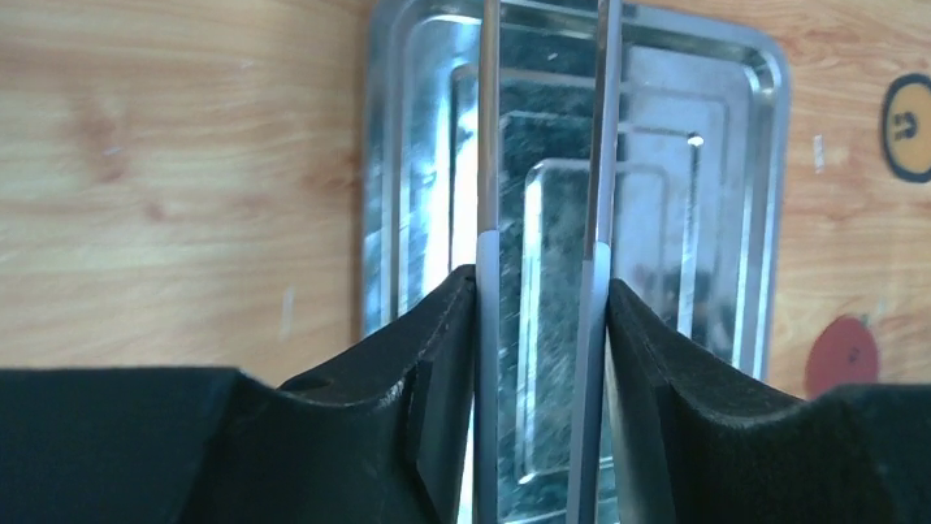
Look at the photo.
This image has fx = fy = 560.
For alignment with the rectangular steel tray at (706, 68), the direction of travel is right.
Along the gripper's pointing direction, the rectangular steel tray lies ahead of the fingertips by 20 centimetres.
